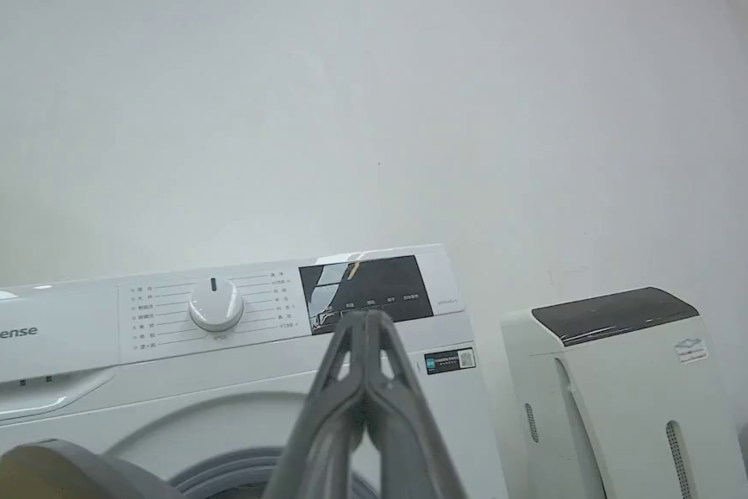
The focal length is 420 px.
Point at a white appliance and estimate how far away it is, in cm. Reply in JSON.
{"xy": [627, 447], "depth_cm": 72.4}
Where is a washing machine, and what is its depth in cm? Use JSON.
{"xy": [41, 346], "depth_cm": 40.8}
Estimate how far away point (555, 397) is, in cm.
81.5
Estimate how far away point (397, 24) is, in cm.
118.2
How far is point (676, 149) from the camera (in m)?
1.319
